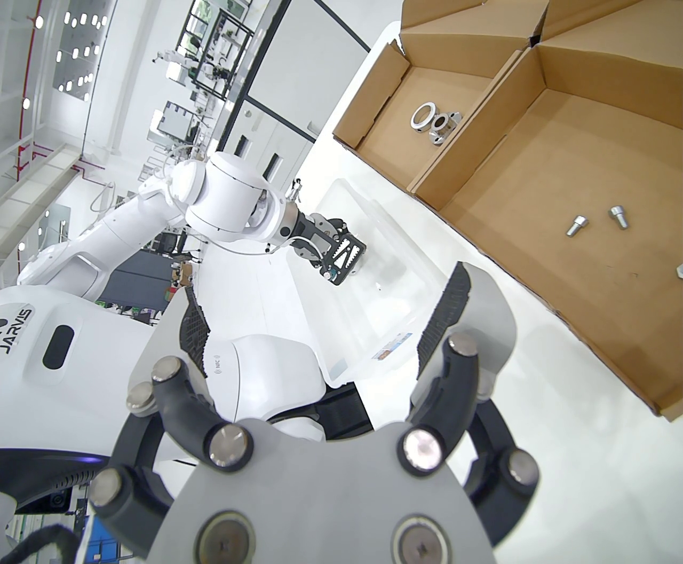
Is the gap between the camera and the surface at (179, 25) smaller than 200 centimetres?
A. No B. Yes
A.

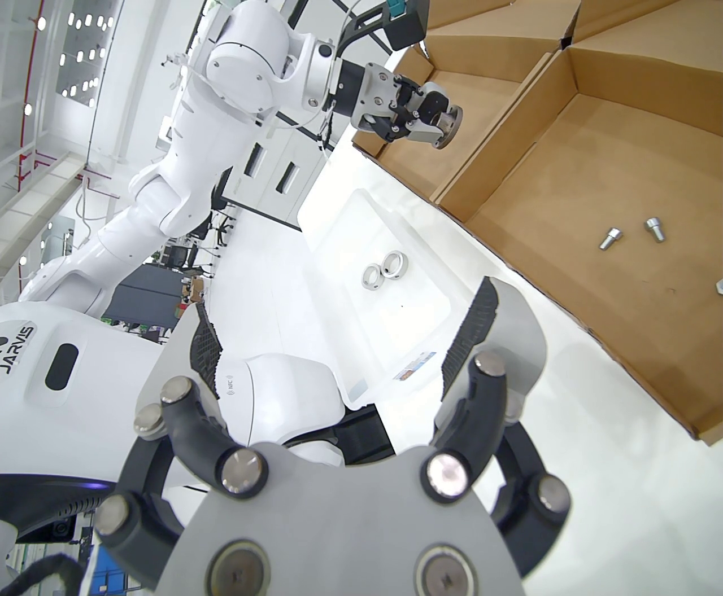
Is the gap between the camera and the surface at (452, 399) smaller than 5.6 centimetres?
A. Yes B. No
B.

